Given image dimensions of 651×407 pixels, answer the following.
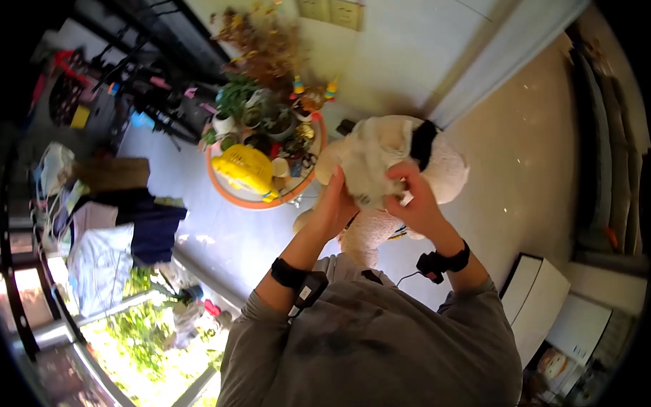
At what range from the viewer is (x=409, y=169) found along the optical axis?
286mm

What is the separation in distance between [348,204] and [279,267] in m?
0.147

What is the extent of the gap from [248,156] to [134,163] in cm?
61.0

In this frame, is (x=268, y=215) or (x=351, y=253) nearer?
(x=351, y=253)

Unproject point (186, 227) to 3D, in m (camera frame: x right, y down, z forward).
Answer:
(-1.102, 0.187, 1.495)

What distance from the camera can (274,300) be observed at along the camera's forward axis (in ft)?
1.075

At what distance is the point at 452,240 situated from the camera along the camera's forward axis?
0.311 m

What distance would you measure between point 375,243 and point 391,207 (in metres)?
0.658

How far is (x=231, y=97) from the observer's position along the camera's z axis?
72.5 centimetres

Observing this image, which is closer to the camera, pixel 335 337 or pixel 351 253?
pixel 335 337

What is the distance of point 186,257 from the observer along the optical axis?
1.291m

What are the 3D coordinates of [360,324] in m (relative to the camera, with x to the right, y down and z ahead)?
(0.050, 0.172, 0.278)

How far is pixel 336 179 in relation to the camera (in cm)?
28.8

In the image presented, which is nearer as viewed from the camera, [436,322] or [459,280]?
[436,322]

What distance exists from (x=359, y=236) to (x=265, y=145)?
538 mm

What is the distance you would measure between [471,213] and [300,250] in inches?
73.70

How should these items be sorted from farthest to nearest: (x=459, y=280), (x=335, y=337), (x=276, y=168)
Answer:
(x=276, y=168) > (x=459, y=280) > (x=335, y=337)

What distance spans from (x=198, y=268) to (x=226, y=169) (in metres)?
1.080

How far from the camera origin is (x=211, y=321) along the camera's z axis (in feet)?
3.505

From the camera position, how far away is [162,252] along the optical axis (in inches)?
29.97

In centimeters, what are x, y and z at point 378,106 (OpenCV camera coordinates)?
(19.1, -34.3, 71.3)

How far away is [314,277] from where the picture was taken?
0.316 m

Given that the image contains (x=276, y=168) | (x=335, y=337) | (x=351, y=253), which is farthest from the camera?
(x=351, y=253)
